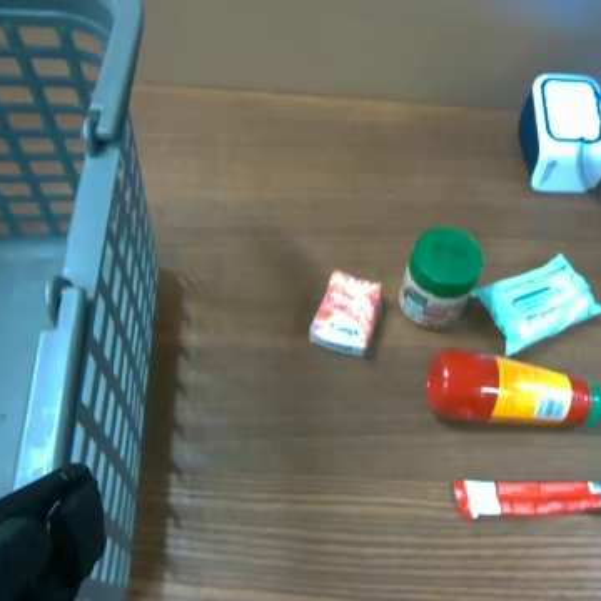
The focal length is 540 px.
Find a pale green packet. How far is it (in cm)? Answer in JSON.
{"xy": [540, 301], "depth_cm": 54.3}
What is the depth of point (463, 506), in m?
0.451
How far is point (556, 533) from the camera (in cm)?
45.3
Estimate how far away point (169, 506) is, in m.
0.435
